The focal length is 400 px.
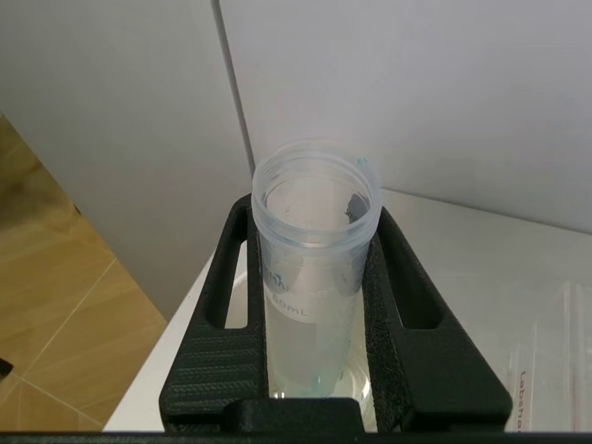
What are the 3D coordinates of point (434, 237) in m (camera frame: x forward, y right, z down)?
(0.301, 0.102, 0.012)

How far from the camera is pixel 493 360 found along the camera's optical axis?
0.761 ft

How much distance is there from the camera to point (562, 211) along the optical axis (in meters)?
0.28

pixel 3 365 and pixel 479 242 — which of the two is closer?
pixel 479 242

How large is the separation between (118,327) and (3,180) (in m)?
0.95

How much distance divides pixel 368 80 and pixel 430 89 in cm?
3.9

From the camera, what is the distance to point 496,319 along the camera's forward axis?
0.813 ft

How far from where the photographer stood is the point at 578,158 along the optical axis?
245 millimetres

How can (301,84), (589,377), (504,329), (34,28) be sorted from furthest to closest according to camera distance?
1. (34,28)
2. (301,84)
3. (504,329)
4. (589,377)

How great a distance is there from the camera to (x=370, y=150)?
0.30m

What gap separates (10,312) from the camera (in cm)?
114.4

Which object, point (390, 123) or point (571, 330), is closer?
point (571, 330)

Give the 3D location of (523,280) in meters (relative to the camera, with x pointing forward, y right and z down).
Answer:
(0.261, 0.145, 0.037)

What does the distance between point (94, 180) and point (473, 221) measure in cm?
53.5

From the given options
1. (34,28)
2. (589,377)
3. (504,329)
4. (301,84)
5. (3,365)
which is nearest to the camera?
(589,377)

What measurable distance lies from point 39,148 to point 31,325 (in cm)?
75.5

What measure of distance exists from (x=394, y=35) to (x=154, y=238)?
1.743 feet

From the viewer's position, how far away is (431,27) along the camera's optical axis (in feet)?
0.72

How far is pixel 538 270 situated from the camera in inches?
10.39

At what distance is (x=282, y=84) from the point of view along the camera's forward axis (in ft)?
0.96

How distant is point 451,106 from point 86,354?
1114 millimetres

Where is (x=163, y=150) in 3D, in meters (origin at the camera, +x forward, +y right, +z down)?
(0.437, -0.148, -0.080)

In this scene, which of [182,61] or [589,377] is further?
[182,61]
